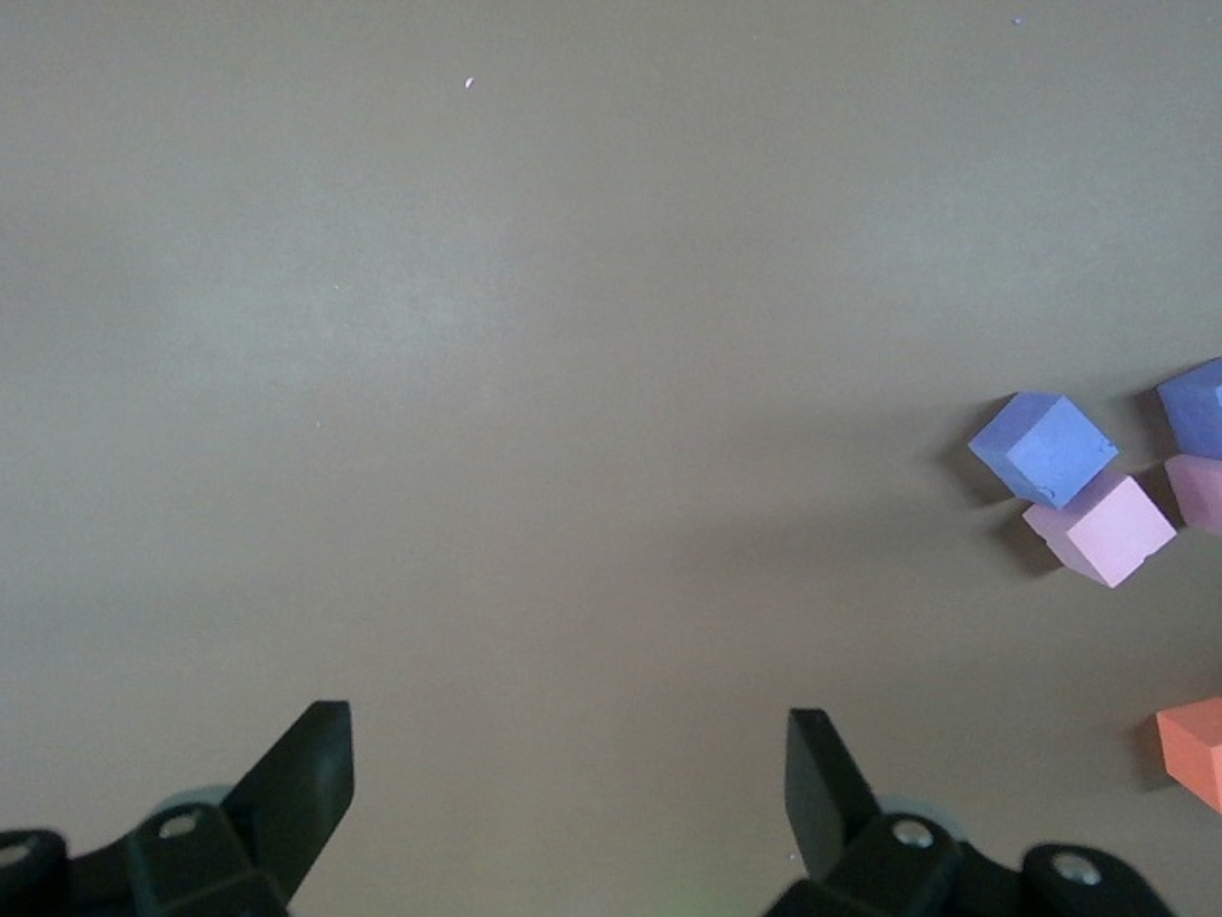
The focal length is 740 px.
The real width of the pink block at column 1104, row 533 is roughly 7 centimetres.
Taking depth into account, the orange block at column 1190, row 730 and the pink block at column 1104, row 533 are 22 centimetres apart.
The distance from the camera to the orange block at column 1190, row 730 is 61 centimetres.
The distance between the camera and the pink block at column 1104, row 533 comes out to 55 centimetres.
